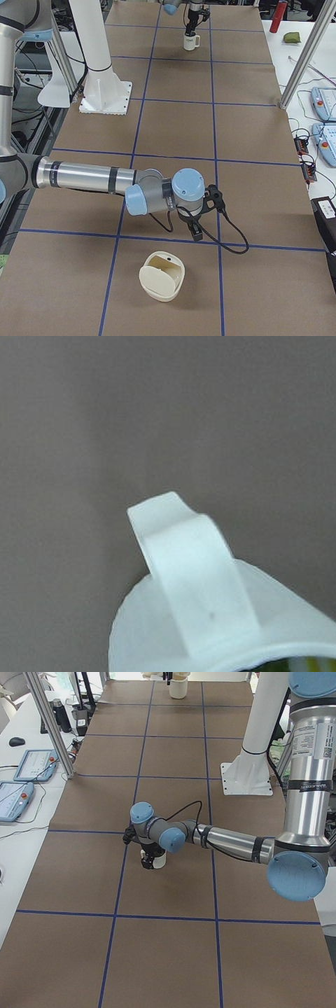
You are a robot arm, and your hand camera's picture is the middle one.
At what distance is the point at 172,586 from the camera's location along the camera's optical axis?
124 mm

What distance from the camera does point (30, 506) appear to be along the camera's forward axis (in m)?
0.20

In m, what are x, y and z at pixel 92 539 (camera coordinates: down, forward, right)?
(0.014, 0.204, -0.029)

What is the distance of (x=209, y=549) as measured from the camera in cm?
12.5

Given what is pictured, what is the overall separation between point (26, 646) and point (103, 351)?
0.12 metres

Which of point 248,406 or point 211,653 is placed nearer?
point 211,653

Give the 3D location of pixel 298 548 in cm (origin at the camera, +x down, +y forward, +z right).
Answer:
(1.7, 21.6, 5.1)

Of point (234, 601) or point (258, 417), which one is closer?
point (234, 601)

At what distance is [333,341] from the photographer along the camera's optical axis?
20.7cm

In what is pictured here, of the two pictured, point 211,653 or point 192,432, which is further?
point 192,432

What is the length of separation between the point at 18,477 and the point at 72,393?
0.04 meters

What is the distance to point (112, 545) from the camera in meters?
0.20

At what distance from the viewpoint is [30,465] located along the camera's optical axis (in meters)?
0.20

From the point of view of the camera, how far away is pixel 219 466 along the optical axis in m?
0.21

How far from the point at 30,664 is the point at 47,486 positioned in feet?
0.23

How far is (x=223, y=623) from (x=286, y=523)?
0.317 feet

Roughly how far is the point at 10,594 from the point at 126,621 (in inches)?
1.94

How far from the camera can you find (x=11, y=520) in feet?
0.65

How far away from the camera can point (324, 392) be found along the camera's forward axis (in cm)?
20.9

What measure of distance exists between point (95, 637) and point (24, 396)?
3.88 inches

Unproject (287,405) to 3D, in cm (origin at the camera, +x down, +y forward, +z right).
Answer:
(-3.8, 20.8, 4.6)
